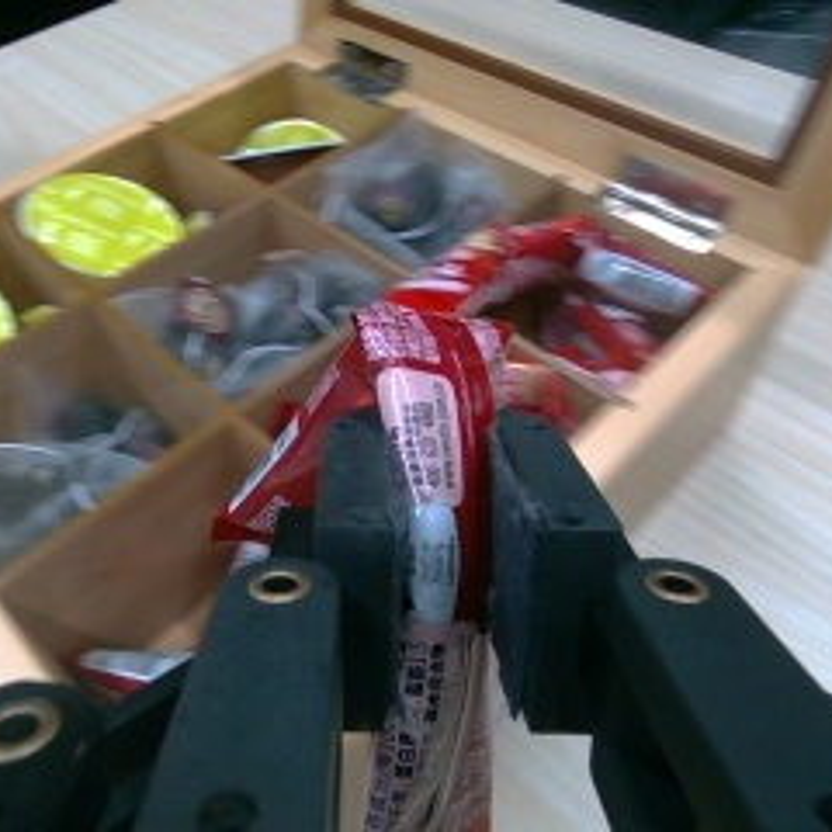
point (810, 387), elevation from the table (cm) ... 0.0
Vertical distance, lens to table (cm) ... 21.9
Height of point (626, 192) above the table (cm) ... 7.5
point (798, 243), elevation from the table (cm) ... 7.8
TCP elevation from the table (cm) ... 12.8
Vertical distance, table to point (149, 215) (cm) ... 5.9
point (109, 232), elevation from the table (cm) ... 6.4
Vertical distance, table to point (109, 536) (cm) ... 6.6
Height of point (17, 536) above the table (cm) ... 5.8
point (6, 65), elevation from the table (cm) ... 0.0
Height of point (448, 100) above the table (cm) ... 7.7
